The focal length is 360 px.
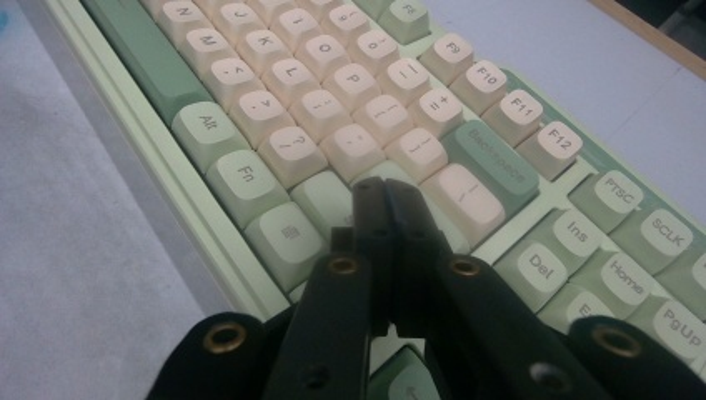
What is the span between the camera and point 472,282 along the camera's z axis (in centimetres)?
6.6

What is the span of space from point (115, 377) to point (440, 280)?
0.095m

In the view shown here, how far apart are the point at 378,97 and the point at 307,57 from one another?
1.33 inches

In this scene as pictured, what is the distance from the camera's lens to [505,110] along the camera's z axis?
0.139 metres

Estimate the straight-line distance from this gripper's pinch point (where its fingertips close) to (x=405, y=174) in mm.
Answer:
21

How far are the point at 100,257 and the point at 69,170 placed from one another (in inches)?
1.47

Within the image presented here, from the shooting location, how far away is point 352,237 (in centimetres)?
8.5

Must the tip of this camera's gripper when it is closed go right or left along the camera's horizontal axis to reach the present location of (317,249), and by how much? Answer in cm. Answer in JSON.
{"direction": "left", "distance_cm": 1.9}

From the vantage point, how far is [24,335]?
0.101 metres

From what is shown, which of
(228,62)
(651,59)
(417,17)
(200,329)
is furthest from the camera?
(651,59)

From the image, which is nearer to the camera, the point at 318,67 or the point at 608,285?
the point at 608,285

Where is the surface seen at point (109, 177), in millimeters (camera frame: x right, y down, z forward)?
(-88, -8, 130)

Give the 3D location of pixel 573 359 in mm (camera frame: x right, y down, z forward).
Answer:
(31, 22, 50)

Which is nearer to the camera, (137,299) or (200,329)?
(200,329)

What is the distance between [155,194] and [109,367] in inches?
2.26

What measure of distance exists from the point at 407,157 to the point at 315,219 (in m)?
0.040

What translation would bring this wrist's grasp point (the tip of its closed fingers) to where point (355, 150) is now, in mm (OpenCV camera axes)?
(-8, -23, 10)

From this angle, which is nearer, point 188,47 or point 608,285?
point 608,285

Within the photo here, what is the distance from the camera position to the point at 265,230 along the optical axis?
0.335 ft

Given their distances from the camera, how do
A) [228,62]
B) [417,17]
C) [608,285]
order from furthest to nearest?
1. [417,17]
2. [228,62]
3. [608,285]

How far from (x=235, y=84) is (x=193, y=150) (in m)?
0.029

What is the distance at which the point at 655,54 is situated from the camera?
276 millimetres

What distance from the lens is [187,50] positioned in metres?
0.133

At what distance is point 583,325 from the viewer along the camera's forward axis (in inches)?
2.37

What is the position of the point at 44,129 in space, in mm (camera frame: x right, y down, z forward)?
(-115, -26, 134)

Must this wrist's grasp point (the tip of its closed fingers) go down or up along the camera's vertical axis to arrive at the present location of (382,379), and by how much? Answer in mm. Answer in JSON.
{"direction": "down", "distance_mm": 36}

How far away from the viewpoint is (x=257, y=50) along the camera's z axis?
137 millimetres
